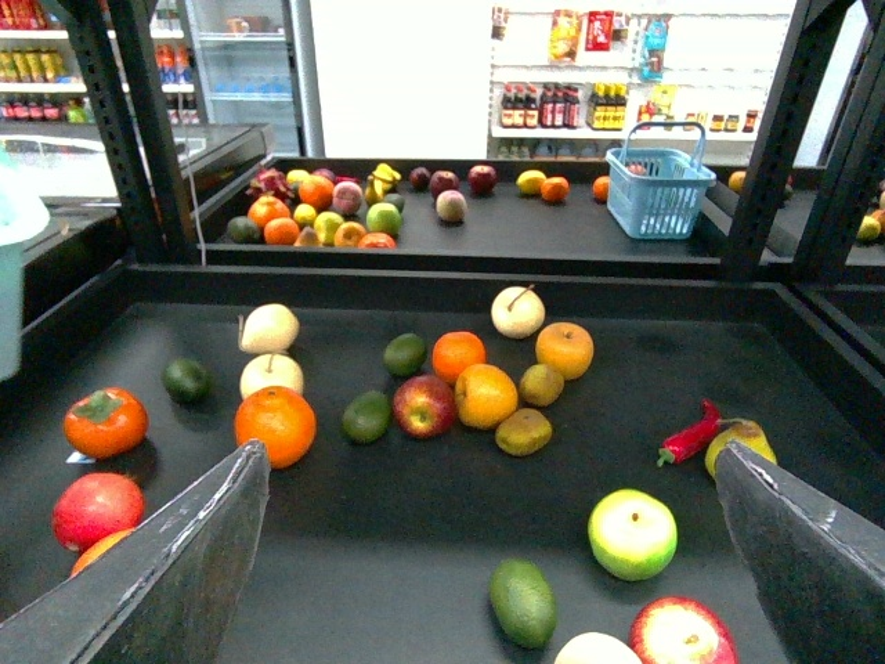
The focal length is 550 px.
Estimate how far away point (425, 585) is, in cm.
53.9
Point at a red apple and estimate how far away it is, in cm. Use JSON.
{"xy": [425, 411], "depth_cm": 69.1}
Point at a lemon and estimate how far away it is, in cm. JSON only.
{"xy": [530, 180], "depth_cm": 165.8}
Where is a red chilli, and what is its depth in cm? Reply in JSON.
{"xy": [693, 439], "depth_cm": 68.7}
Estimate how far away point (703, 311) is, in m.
0.98
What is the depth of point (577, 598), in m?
0.53
